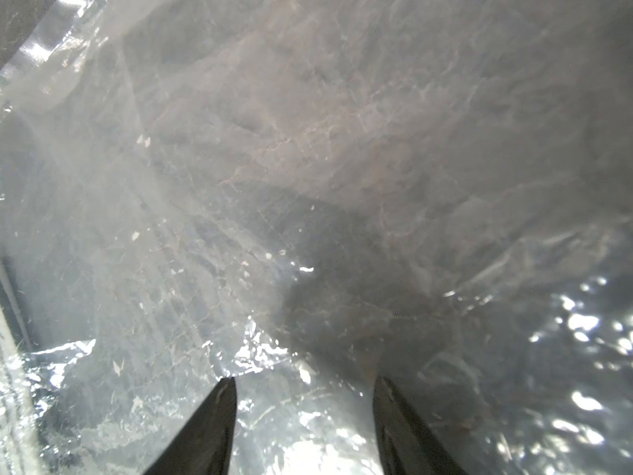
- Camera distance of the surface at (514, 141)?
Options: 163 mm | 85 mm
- 85 mm
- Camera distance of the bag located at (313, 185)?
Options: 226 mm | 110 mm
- 110 mm
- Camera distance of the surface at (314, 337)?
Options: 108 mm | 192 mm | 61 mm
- 108 mm
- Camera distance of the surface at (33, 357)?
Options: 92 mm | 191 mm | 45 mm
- 191 mm
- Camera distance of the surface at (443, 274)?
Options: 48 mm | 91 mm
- 91 mm
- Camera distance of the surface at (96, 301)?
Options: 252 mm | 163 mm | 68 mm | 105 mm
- 163 mm
